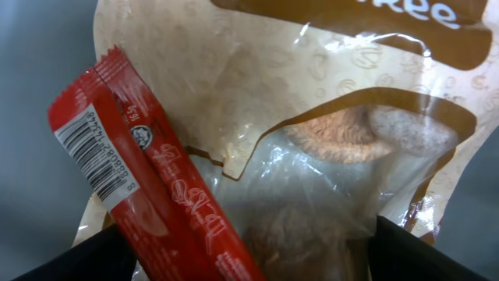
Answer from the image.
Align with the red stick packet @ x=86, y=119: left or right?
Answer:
left
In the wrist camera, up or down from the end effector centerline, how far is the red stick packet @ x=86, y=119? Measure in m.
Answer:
0.047 up
